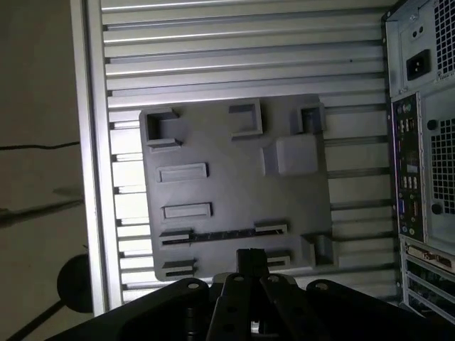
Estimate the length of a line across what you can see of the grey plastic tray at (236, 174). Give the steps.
Actual span ~ 21.5 cm
Opposite edges: (147, 195), (326, 179)
Apparent span = sqrt((326 - 147)**2 + (195 - 179)**2) = 180 px
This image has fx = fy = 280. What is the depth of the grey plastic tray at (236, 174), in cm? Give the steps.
Distance from the camera = focal length * actual span / apparent span = 280 * 21.5 / 180 = 33.4 cm
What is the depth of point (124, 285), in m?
0.344
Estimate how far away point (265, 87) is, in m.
0.341
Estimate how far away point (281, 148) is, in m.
0.199
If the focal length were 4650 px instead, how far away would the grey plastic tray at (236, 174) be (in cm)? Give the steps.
Distance from the camera = focal length * actual span / apparent span = 4650 * 21.5 / 180 = 555.4 cm
